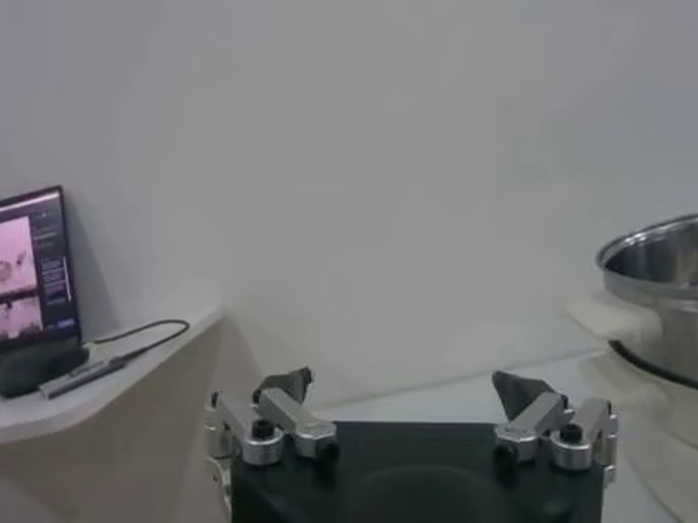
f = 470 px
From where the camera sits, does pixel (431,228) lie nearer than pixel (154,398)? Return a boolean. true
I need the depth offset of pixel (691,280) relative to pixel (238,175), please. -27.8 cm
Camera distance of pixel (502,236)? 69.1 cm
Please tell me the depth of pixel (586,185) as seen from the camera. 65.5 cm
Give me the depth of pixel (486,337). 72.1 cm
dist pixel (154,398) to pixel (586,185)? 79.1 cm
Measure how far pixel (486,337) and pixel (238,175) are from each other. 46.7 cm
